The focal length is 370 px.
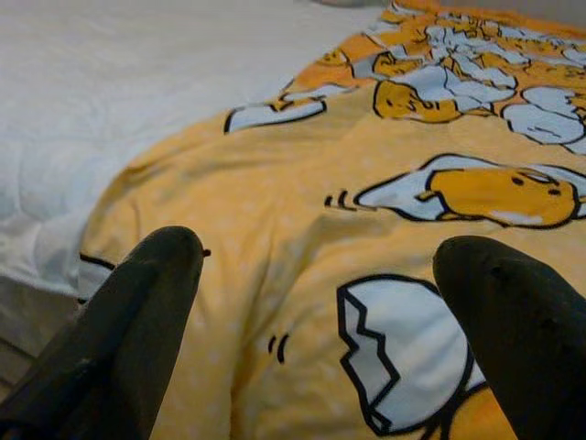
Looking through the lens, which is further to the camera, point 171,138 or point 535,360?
point 171,138

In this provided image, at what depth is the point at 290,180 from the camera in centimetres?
35.5

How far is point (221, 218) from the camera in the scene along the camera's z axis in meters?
0.322

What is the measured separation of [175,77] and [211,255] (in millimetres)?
412

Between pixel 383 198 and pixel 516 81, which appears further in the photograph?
pixel 516 81

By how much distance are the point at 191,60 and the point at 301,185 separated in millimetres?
445

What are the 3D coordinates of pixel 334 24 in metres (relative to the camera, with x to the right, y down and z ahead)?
(0.109, -0.481, 0.929)

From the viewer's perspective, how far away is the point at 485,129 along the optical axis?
49.1 cm

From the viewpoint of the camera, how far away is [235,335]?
27.5cm

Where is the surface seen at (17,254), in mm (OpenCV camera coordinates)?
(-270, 38, 365)

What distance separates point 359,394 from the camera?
0.264 m

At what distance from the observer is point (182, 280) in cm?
8.8

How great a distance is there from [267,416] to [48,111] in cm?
46.5

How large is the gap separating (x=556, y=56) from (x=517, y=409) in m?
1.007

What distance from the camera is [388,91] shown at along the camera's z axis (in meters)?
0.527

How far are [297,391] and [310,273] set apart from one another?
8.9 centimetres

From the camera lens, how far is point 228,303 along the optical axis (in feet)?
0.914

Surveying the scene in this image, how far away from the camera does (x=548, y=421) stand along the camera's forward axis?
6.5cm

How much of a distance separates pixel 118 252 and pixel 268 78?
406 mm

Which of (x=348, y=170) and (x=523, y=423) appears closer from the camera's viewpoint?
(x=523, y=423)

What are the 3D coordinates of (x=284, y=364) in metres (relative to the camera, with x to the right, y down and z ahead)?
(-0.005, 0.112, 0.280)

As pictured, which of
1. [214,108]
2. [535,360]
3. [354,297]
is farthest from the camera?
[214,108]

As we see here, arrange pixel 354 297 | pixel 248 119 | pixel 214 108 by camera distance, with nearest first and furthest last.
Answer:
pixel 354 297, pixel 248 119, pixel 214 108
